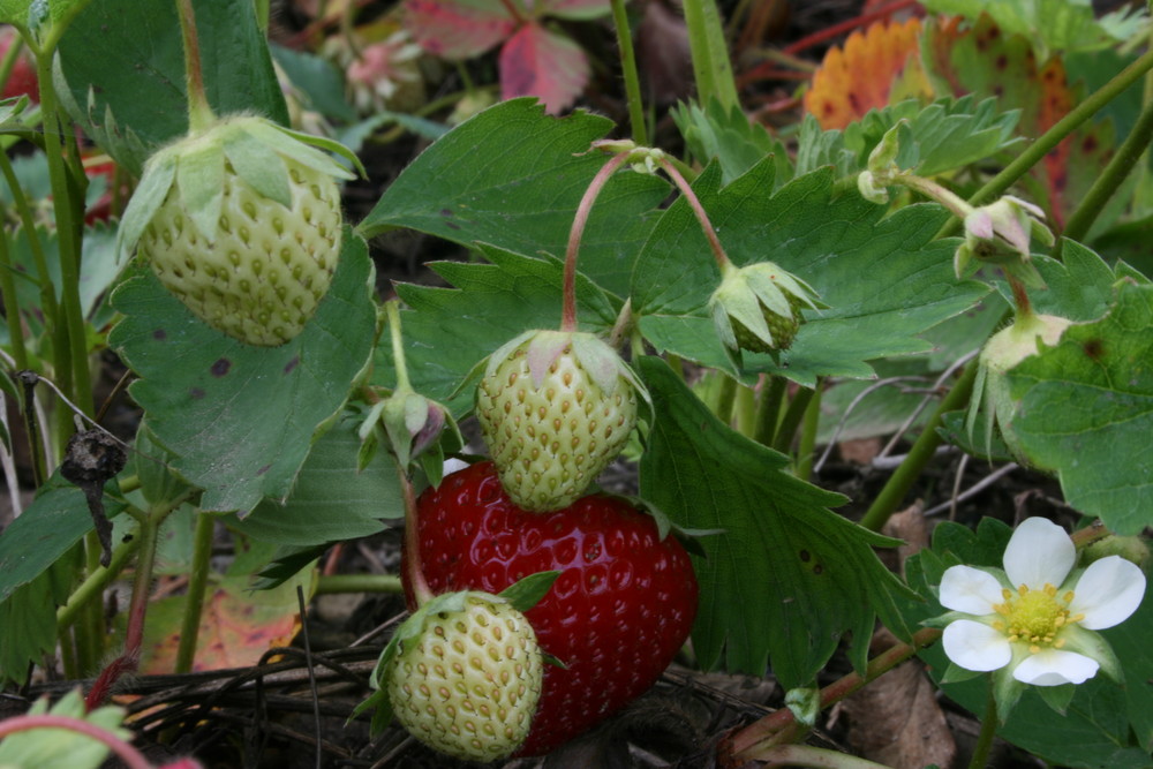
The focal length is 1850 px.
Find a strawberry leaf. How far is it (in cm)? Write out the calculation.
Pixel: (815, 251)
Edges: (639, 262), (985, 286)
Apparent size = sqrt((985 - 639)^2 + (286 - 262)^2) = 347 px
Physical size ≈ 4.5 cm
Distance = focal length * physical size / apparent size = 1850 * 4.5 / 347 = 24.0 cm
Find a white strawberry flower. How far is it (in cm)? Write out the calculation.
Pixel: (1039, 610)
Edges: (944, 619), (1143, 594)
Apparent size = sqrt((1143 - 944)^2 + (619 - 594)^2) = 201 px
Physical size ≈ 2.5 cm
Distance = focal length * physical size / apparent size = 1850 * 2.5 / 201 = 23.0 cm
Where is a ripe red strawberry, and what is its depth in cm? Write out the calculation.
Pixel: (583, 603)
Edges: (441, 483), (662, 670)
Apparent size = sqrt((662 - 441)^2 + (670 - 483)^2) = 289 px
Physical size ≈ 3.7 cm
Distance = focal length * physical size / apparent size = 1850 * 3.7 / 289 = 23.7 cm
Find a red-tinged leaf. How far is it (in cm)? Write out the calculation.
Pixel: (1025, 93)
Edges: (949, 20), (1092, 183)
Apparent size = sqrt((1092 - 949)^2 + (183 - 20)^2) = 217 px
Physical size ≈ 3.9 cm
Distance = focal length * physical size / apparent size = 1850 * 3.9 / 217 = 33.2 cm
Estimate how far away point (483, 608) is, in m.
0.220
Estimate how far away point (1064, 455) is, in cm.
21.8
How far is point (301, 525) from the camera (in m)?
0.246
